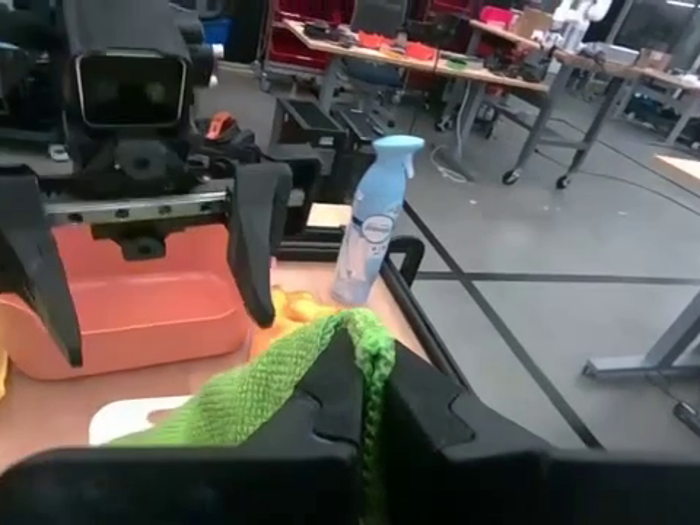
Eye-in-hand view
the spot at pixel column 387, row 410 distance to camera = 8.1 cm
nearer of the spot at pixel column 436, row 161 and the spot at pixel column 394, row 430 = the spot at pixel column 394, row 430
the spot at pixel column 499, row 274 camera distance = 263.8 cm
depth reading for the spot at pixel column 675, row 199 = 439.8 cm
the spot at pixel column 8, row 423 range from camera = 40.0 cm
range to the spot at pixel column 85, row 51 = 17.5 cm
